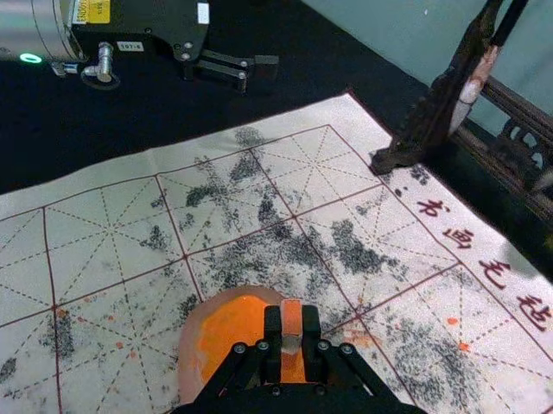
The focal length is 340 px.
How far apart, point to point, are pixel (263, 367) and the small orange-ended block seen at (293, 318)? Use m. Digits only.
0.03
What's the range from the camera to pixel (401, 320)? Use m. Digits only.
0.24
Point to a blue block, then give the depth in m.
Not in this picture
